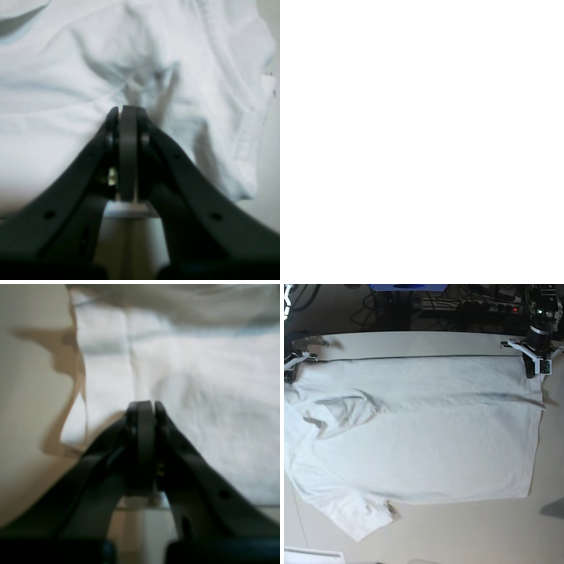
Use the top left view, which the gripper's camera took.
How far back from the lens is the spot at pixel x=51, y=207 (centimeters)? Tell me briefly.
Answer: The spot at pixel x=51, y=207 sits 6.0 centimeters from the camera.
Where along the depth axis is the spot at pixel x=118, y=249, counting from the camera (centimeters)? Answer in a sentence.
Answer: The spot at pixel x=118, y=249 is at a depth of 11.8 centimeters.
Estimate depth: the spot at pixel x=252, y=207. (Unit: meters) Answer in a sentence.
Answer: Relative to the camera, the spot at pixel x=252, y=207 sits at a depth of 0.125 meters.
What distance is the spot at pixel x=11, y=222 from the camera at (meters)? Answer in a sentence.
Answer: The distance between the lens and the spot at pixel x=11, y=222 is 0.054 meters.
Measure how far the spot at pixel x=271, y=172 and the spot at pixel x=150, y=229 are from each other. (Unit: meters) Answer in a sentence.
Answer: A string stretched from the spot at pixel x=271, y=172 to the spot at pixel x=150, y=229 would measure 0.077 meters.
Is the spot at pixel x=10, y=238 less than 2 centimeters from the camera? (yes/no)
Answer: No.
